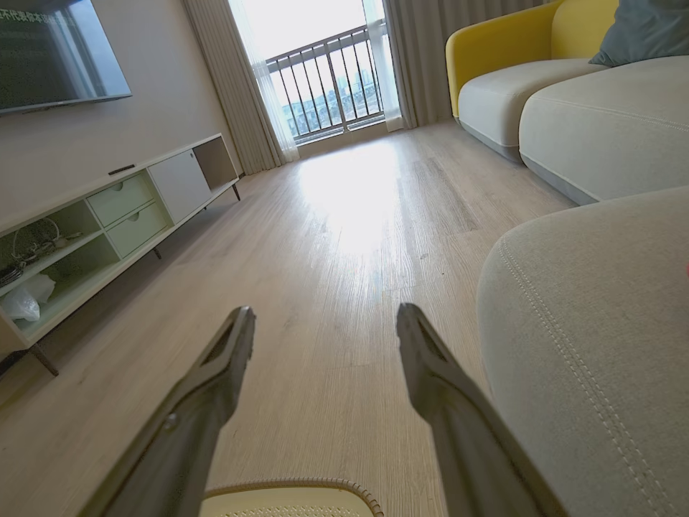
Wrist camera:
<question>In terms of distance to the camera, which is greater: the spot at x=546, y=25 or the seat near x=618, y=323?</question>
<answer>the spot at x=546, y=25</answer>
<question>What is the direct line distance between the spot at x=253, y=105 and the seat near x=618, y=323? Answer in metres.</question>
<answer>3.39 meters</answer>
<question>Straight-line distance, the spot at x=397, y=130 to the spot at x=600, y=232? Answer in metres.</question>
<answer>3.17 meters</answer>
<question>Looking at this photo, what's the depth of the spot at x=397, y=130? Answer in metres.</question>
<answer>3.32 meters</answer>
<question>Give the 3D distance separating the spot at x=546, y=25 and the spot at x=472, y=75. Answer in metres.</question>
<answer>0.46 meters</answer>
<question>How far into the scene is the spot at x=472, y=75, counting from the camera? Answer in metres.</question>
<answer>2.35 meters</answer>
<question>How far does the camera sit from the spot at x=253, y=105? Answer in metres.</question>
<answer>3.17 meters</answer>
<question>What's the z-distance of the spot at x=519, y=82 from the camera? Answer in metres.</question>
<answer>1.54 meters</answer>
